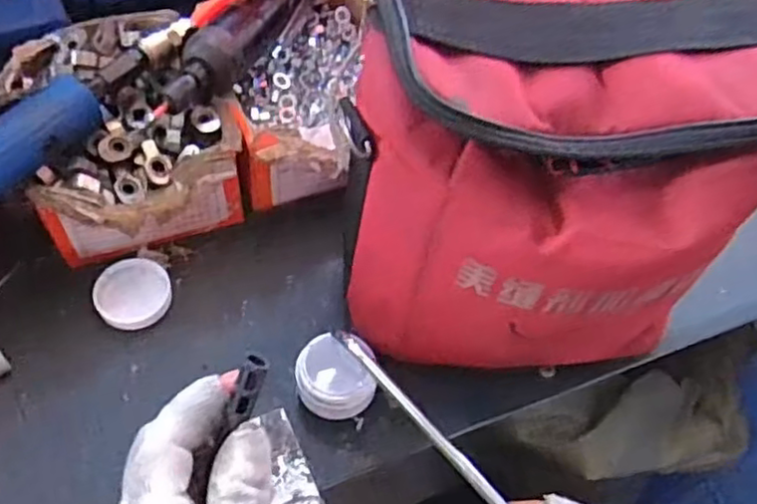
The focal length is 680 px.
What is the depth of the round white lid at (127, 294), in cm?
45.8
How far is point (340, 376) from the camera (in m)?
0.40
